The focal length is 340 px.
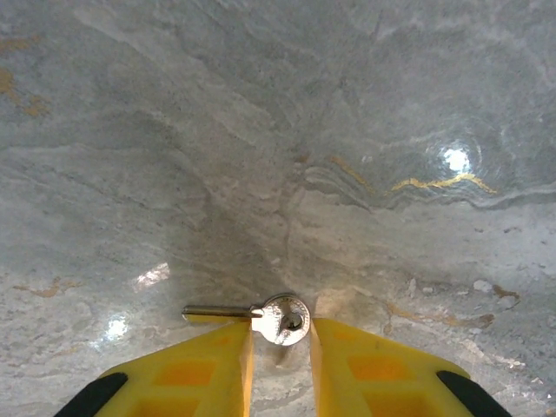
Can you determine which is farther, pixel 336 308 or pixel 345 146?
pixel 336 308

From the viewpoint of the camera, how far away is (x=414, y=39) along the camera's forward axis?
0.07 metres

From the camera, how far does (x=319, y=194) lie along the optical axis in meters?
0.08

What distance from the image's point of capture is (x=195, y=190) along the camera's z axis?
7.5 centimetres

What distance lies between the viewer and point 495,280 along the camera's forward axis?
9.3 cm

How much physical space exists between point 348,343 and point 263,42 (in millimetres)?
66

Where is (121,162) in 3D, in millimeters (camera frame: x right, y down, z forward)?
(-33, -10, 71)

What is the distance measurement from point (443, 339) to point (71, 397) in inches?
4.46

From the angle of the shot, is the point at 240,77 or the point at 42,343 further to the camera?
the point at 42,343

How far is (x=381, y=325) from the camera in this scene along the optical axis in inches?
3.84

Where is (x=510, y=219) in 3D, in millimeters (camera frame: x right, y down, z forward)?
(58, 3, 85)

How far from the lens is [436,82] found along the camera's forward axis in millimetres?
69

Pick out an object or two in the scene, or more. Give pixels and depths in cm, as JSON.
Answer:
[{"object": "table", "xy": [261, 130], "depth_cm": 7.0}, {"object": "silvery key", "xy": [261, 316], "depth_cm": 9.1}]

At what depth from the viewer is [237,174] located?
0.243 ft

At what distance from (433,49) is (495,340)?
89 mm

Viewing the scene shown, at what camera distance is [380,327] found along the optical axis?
98 mm
